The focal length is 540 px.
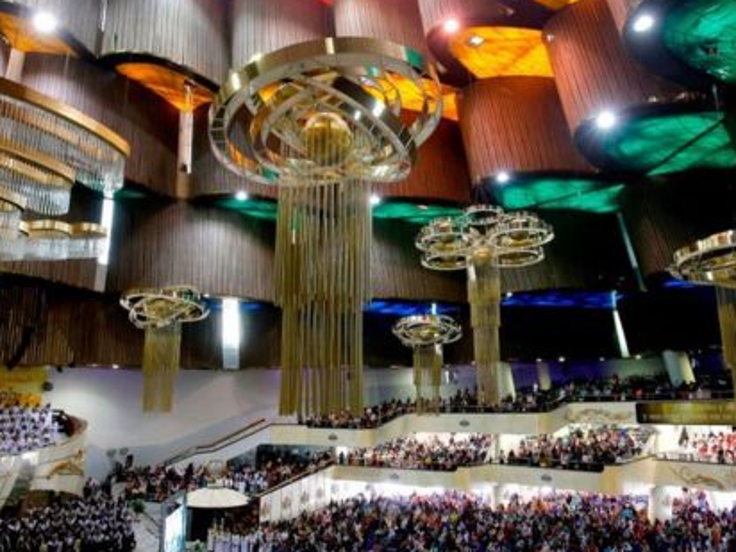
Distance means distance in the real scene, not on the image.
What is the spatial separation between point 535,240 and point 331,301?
8.87m

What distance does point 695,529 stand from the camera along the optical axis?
54.1 feet

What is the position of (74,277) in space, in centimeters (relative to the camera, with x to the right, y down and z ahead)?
(-1095, 10, 1975)

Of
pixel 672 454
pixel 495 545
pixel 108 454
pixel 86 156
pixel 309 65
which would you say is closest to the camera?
pixel 309 65

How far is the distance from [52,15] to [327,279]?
58.1 feet

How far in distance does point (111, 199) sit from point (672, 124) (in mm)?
20386

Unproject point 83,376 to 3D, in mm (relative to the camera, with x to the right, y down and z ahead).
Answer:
(-13161, 4648, 24176)

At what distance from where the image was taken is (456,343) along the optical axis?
98.5 feet

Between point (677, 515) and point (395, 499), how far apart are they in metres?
10.7

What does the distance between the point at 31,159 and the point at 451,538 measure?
1497cm

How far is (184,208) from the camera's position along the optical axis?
23.3 metres

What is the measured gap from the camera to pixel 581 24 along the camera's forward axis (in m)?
16.3

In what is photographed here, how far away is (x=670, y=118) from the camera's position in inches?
610

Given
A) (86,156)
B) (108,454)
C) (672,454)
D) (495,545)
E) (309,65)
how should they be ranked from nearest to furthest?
(309,65), (86,156), (495,545), (672,454), (108,454)

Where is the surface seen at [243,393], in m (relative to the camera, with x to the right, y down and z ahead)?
(-6.89, 6.57, 29.14)

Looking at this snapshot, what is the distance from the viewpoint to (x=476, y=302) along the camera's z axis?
13.3 m

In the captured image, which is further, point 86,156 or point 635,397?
point 635,397

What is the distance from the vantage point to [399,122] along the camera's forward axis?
5.29 metres

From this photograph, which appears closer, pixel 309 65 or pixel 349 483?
pixel 309 65

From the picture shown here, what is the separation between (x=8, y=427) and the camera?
16947mm

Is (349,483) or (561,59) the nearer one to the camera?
(561,59)

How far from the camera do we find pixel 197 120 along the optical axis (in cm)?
2465

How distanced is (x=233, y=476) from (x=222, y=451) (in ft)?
9.95
